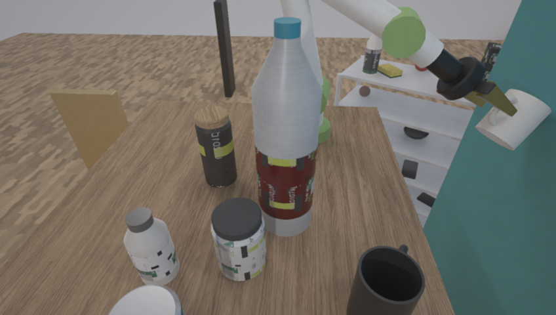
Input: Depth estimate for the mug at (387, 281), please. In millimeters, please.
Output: Roughly 379mm.
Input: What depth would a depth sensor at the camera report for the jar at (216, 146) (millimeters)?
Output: The depth is 506mm.
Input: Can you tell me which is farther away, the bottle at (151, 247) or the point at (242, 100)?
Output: It's the point at (242, 100).
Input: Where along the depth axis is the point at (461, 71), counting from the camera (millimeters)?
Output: I'd estimate 531mm.
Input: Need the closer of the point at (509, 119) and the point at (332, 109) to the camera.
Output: The point at (509, 119) is in front.
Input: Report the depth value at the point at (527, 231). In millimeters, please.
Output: Somewhere near 611mm.
